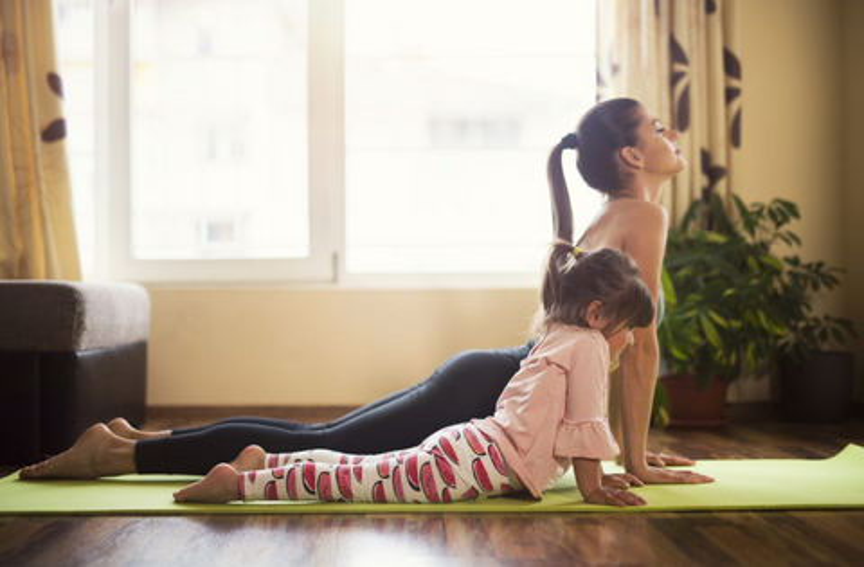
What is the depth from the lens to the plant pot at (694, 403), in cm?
333.0
